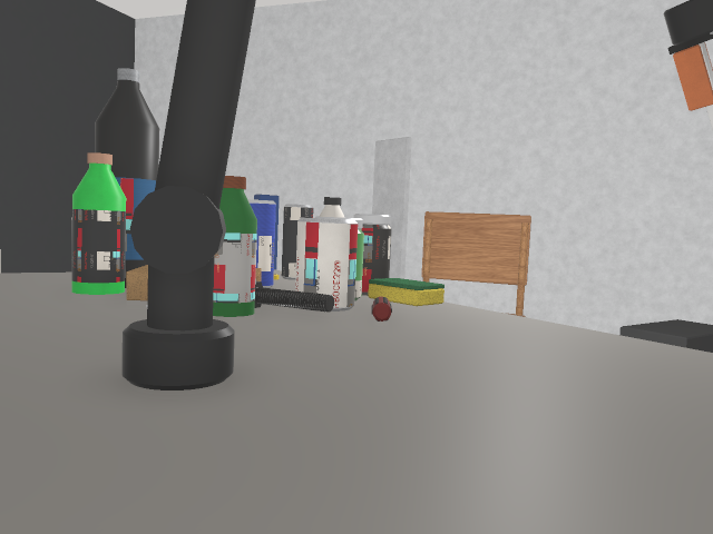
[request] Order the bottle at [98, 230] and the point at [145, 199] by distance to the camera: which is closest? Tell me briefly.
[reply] Looks like the point at [145, 199].
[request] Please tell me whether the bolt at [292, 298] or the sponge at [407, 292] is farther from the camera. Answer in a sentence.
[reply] The farther one is the sponge.
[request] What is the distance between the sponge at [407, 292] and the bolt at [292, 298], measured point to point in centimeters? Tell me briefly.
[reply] roughly 18.5 cm
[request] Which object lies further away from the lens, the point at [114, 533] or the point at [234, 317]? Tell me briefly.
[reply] Farther: the point at [234, 317]
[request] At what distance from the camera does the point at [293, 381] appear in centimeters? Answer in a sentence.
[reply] That's 39.6 cm.
